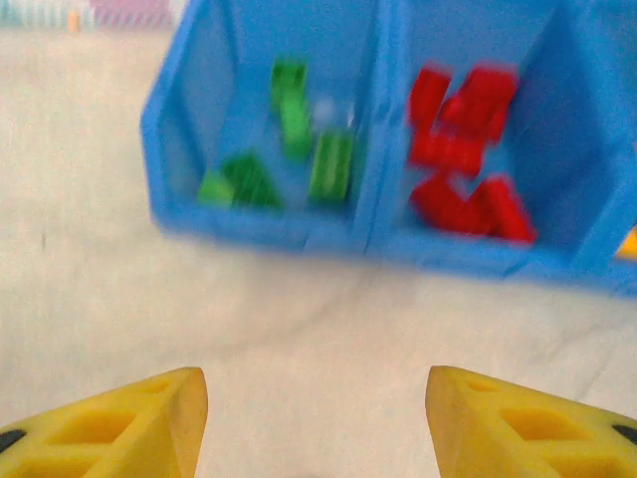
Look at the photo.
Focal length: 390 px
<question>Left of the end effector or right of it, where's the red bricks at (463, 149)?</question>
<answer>Right</answer>
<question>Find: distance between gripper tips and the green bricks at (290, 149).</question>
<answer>28.2 cm</answer>
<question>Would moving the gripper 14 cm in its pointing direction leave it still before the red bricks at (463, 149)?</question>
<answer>Yes</answer>
